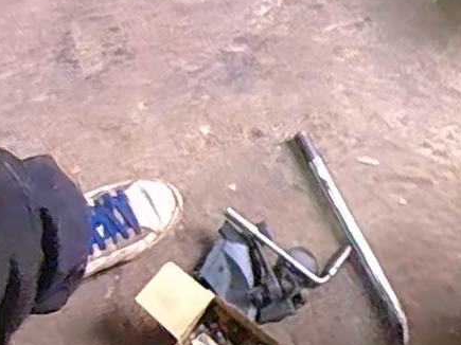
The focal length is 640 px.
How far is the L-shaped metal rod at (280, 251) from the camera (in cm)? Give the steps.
Endpoints: (224, 215), (349, 255)
Physical size ≈ 17.1 cm
Size in pixels = √((349 − 224)² + (255 − 215)²) = 131 px
Depth = focal length × physical size / size in pixels = 640 × 17.1 / 131 = 83.5 cm
